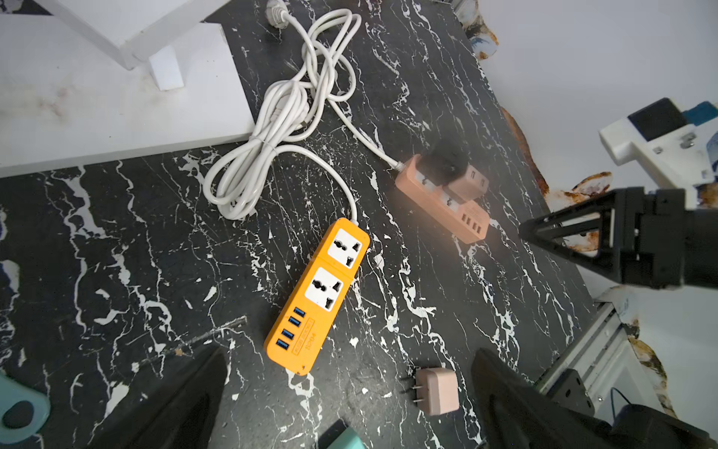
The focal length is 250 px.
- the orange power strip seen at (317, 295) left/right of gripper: Left.
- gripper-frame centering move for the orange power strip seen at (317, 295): Left 1 inch / down 4 inches.
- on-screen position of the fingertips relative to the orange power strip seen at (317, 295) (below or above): Below.
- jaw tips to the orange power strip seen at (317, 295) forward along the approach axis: 5 inches.
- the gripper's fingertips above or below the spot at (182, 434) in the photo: Above.
